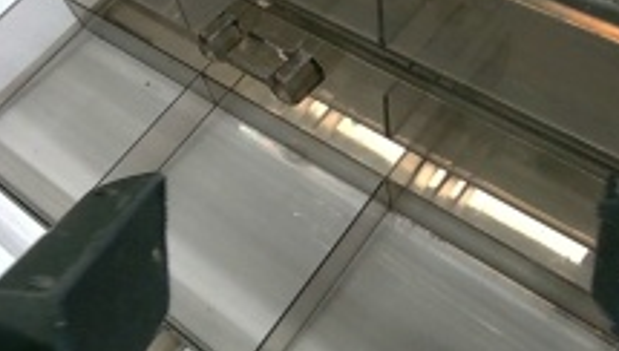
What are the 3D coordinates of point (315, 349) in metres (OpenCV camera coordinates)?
(0.002, 0.047, 0.171)

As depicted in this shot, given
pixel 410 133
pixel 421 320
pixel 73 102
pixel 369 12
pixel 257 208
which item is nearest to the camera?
pixel 369 12

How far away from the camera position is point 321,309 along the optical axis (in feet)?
0.579

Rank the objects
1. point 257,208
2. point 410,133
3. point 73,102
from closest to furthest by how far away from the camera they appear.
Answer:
point 410,133 < point 257,208 < point 73,102

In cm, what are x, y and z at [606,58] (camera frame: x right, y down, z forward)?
(4.5, -1.8, 9.3)

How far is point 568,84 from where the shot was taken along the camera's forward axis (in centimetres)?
10.2

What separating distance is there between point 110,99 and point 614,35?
182 mm

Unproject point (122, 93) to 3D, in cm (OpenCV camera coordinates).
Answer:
(-6.8, -3.0, 22.9)

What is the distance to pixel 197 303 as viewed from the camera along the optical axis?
0.602 feet

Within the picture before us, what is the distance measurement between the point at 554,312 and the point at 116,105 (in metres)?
0.160

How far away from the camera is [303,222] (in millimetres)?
191

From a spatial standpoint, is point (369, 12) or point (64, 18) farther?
point (64, 18)

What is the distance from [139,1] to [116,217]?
0.464 feet

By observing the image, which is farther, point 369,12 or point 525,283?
point 525,283

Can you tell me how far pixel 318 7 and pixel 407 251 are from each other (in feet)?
0.261

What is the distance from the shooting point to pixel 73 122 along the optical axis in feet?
0.741

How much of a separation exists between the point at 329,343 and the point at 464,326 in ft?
0.121

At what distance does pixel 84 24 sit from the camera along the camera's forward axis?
0.242 metres

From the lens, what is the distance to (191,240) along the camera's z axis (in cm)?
19.4

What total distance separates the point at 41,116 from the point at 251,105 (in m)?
0.084

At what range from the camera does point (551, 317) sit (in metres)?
0.165

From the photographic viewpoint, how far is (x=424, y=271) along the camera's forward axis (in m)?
0.177

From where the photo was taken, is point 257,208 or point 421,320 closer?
point 421,320
